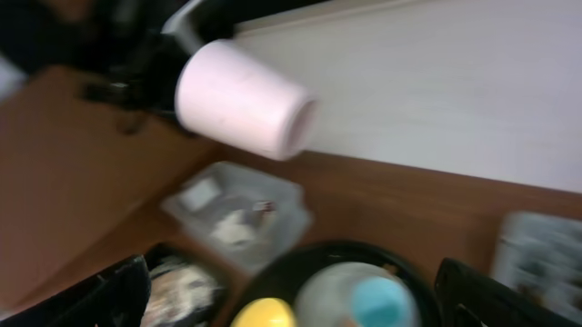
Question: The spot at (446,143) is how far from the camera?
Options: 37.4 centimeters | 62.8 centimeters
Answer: 62.8 centimeters

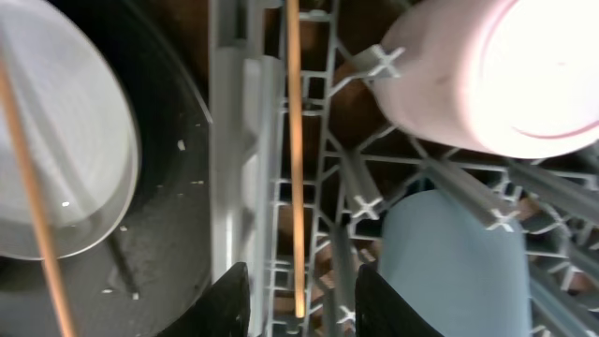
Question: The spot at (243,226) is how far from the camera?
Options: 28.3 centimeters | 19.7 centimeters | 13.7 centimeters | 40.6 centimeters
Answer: 13.7 centimeters

